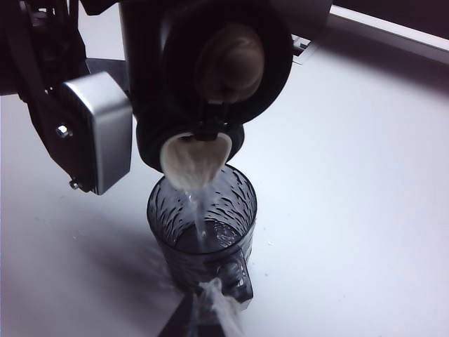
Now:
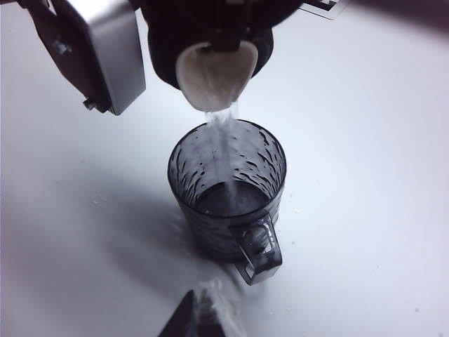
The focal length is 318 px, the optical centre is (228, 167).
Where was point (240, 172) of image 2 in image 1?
[216, 207]
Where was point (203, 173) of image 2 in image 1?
[180, 208]
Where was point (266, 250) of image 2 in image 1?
[240, 283]
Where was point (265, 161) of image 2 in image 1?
[239, 198]
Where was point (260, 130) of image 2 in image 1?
[234, 171]
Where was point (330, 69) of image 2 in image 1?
[299, 110]
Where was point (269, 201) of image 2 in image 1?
[241, 238]
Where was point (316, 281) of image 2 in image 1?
[288, 312]
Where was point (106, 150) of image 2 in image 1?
hidden
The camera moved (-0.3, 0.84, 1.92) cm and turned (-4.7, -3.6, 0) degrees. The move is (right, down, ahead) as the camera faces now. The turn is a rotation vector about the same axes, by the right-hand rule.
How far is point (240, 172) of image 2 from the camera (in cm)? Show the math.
Same point in image 1: (216, 207)
Lens distortion: small
Corrected for the turn = (216, 207) rotated by (4.7, 3.6, 0) degrees = (236, 181)
Disparity in y = 181 - 172 = 9 px, too small to triangulate
Depth ≈ 27.6 cm
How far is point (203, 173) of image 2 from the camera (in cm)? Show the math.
Same point in image 1: (180, 208)
Lens distortion: small
Corrected for the turn = (180, 208) rotated by (4.7, 3.6, 0) degrees = (201, 181)
Disparity in y = 181 - 173 = 8 px, too small to triangulate
Depth ≈ 26.1 cm
